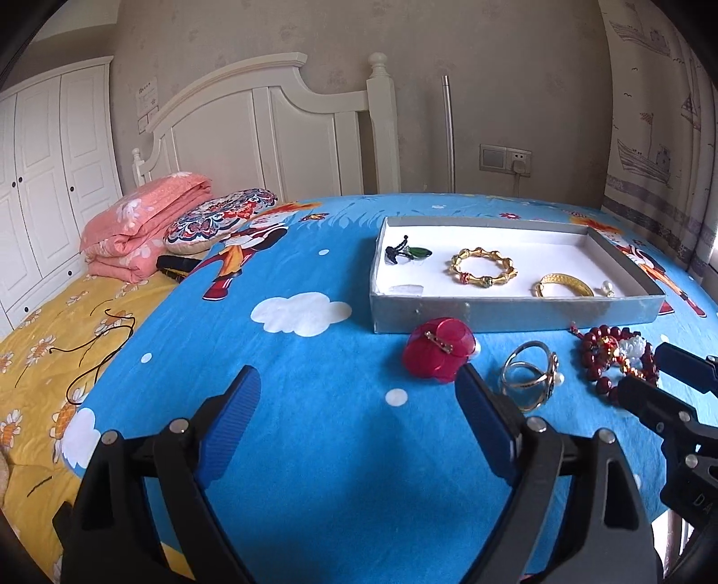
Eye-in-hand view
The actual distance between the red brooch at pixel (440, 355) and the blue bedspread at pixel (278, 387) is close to 0.10 metres.
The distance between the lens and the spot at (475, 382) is 0.10 metres.
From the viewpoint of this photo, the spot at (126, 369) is 0.18 metres away.
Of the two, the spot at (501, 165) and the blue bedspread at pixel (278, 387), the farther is the spot at (501, 165).
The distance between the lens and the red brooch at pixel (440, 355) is 0.15 metres.
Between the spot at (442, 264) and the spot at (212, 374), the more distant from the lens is the spot at (442, 264).
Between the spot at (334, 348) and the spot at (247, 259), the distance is 0.21 metres.
